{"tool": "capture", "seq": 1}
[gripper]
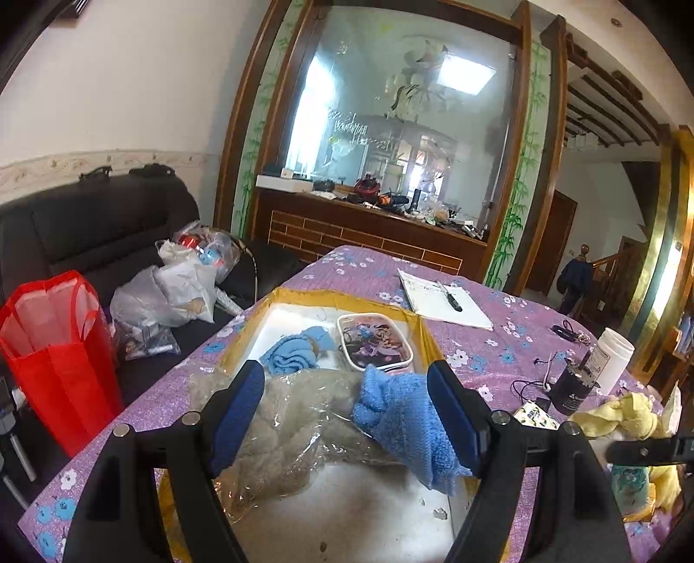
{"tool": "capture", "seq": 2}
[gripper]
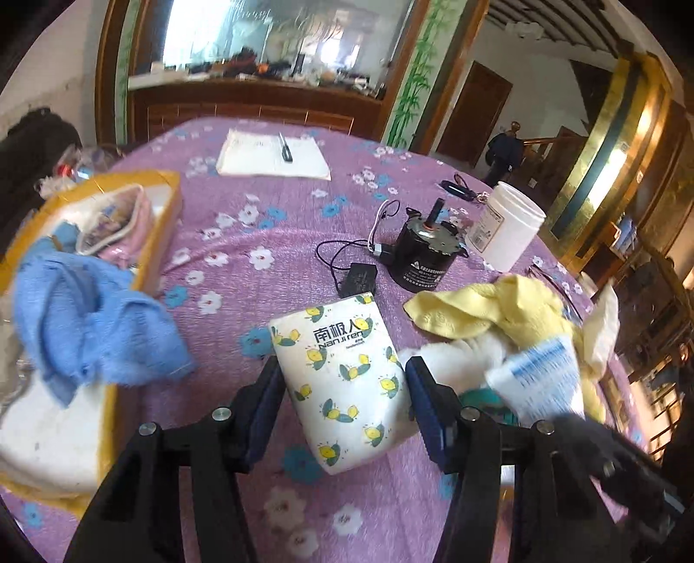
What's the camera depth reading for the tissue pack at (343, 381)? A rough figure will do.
The tissue pack at (343, 381) sits about 11 cm away.
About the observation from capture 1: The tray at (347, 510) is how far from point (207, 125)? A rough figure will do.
roughly 181 cm
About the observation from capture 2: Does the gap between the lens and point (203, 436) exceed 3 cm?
yes
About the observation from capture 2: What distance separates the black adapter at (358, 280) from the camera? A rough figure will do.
The depth is 22 cm.
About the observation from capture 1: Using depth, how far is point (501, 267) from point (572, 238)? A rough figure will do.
The distance is about 402 cm.
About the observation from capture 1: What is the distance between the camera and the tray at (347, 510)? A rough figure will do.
Maybe 13 cm.
